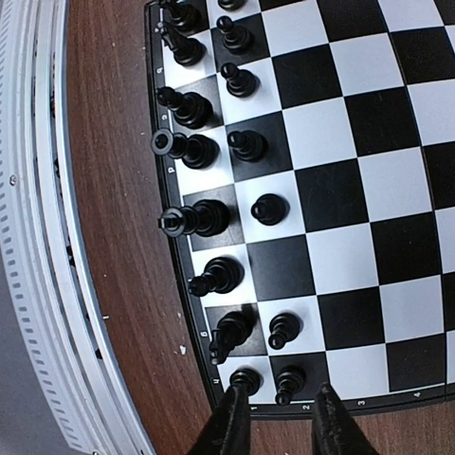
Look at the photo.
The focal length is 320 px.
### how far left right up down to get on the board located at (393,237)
Right: 5.5 centimetres / up: 2.3 centimetres

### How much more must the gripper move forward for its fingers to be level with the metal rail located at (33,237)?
About 13.9 centimetres

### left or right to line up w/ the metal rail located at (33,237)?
Left

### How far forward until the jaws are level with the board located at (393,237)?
About 7.0 centimetres

